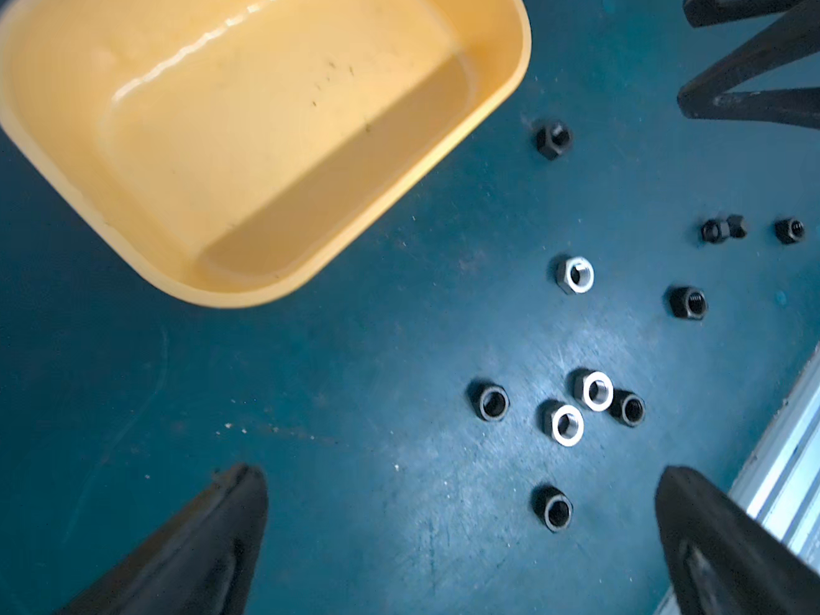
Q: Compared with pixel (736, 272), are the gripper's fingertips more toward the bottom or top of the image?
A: Bottom.
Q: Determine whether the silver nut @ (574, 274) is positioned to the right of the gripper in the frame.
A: Yes.
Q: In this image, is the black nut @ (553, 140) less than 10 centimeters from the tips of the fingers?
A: No.
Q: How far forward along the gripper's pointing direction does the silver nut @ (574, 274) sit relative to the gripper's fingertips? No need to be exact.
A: 21 centimeters.
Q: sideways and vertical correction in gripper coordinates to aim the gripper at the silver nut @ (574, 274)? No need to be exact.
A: Right: 8 centimeters, down: 6 centimeters.
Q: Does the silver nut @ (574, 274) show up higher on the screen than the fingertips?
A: Yes.
